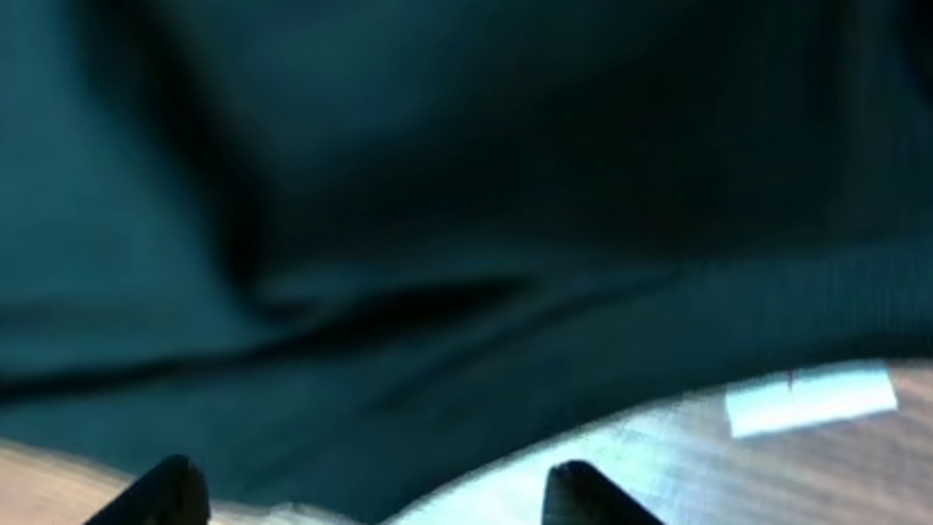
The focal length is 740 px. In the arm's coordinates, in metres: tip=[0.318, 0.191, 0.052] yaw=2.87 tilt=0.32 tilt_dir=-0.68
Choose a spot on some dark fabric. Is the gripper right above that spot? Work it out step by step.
Dark fabric: pixel (300, 151)
Going straight down, the gripper lands at: (457, 321)
Error right in the image ≈ -0.034 m
Error up in the image ≈ 0.032 m
Image right, in the arm's axes = (cos(yaw), sin(yaw)) = (cos(2.87), sin(2.87)) = (-0.963, 0.268)
Image up, in the arm's axes = (-sin(yaw), cos(yaw)) = (-0.268, -0.963)
Move = error right × image right + error up × image up = -0.034 × (-0.963, 0.268) + 0.032 × (-0.268, -0.963) = (0.024, -0.040) m
New position = tip + move = (0.318, 0.191) + (0.024, -0.040) = (0.342, 0.151) m
Length of the move = √(0.024² + (-0.040)²) = 0.047 m
Lined up (within 0.02 m)? 0.047 ≥ 0.02, so no
